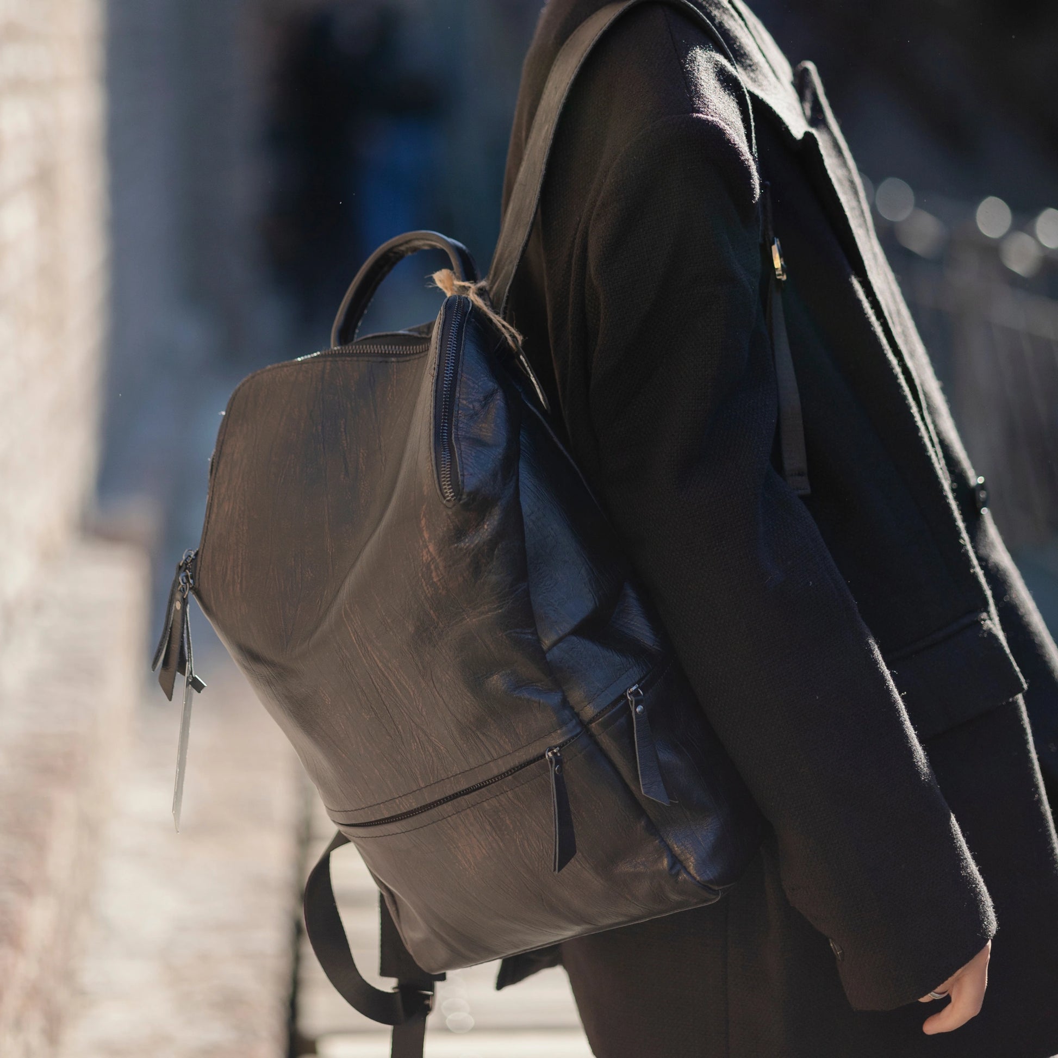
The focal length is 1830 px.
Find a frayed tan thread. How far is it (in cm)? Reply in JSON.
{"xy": [477, 302], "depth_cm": 113.2}
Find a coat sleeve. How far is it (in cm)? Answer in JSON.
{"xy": [761, 565], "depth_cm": 110.7}
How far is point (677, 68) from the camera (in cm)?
112.7
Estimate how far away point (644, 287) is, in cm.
111.5
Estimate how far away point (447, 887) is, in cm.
118.4
